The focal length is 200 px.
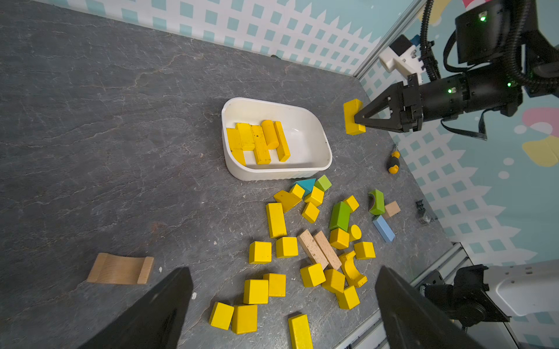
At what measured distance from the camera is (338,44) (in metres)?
0.74

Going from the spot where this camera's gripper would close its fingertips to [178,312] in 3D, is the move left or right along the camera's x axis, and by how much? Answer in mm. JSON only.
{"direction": "left", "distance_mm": 46}

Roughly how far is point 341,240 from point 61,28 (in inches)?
26.12

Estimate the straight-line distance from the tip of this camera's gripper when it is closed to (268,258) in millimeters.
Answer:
243

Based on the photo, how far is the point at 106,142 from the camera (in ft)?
1.04

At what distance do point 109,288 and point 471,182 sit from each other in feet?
2.97

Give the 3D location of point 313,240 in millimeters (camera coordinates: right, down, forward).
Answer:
(65, 133, 391)

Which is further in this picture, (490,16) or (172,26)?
(172,26)

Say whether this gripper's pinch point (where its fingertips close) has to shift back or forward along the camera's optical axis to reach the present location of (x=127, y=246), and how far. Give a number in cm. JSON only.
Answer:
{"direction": "forward", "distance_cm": 17.6}

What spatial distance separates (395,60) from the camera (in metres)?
0.34

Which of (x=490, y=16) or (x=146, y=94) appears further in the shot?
(x=146, y=94)

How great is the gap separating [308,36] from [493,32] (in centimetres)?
54.0

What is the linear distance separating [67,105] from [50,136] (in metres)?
0.06

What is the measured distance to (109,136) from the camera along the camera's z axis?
0.32 m

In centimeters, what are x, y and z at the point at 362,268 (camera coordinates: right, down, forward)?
(17.9, 20.6, 43.2)

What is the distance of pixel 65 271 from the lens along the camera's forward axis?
0.773 feet

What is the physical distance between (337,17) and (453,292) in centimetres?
77.4

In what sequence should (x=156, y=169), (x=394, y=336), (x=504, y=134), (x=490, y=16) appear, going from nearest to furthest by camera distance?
(x=394, y=336) → (x=490, y=16) → (x=156, y=169) → (x=504, y=134)

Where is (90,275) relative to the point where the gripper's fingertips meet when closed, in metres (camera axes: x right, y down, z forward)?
(-0.220, 0.064, 0.128)

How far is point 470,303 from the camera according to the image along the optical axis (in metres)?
0.37

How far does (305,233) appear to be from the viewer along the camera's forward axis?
0.39 meters

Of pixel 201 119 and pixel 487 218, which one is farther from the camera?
pixel 487 218

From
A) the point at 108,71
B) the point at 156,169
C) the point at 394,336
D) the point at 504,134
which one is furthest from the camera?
the point at 504,134

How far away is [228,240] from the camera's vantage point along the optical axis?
33.3 centimetres

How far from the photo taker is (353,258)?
430 mm

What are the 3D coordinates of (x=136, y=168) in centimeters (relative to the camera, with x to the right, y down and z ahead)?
(-23.7, -0.2, 31.9)

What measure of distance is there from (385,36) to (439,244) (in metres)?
0.74
